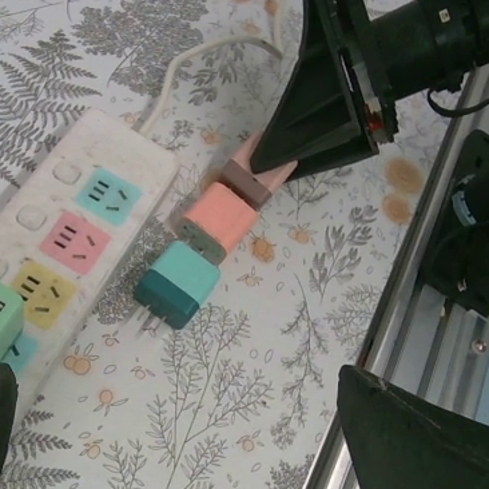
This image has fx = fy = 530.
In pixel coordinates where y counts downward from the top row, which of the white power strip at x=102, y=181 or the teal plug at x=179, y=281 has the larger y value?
the teal plug
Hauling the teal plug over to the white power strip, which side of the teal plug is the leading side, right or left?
left
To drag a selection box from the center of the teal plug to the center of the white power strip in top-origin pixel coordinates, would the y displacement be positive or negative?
negative
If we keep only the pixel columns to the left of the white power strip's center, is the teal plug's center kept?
no
